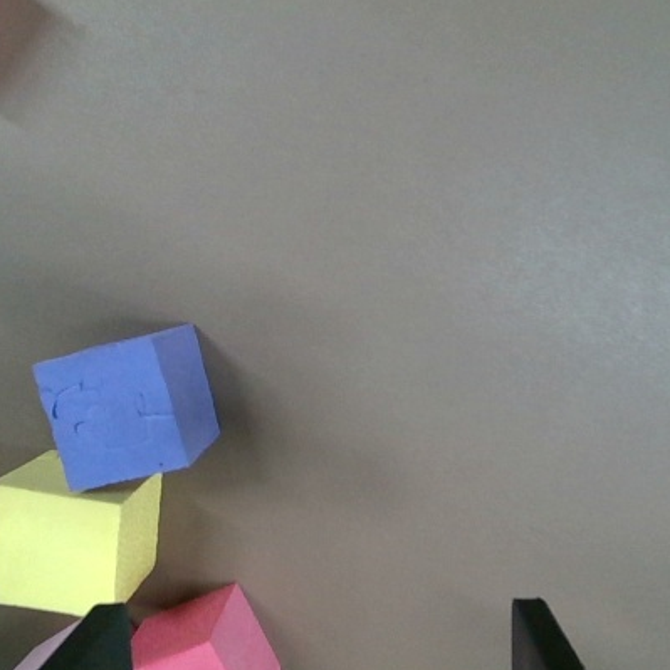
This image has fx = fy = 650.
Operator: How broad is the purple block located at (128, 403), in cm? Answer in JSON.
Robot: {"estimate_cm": 8}
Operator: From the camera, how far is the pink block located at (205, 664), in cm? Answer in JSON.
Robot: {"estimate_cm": 31}
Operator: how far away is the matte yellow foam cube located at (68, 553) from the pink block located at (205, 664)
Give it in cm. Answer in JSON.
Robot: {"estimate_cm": 8}
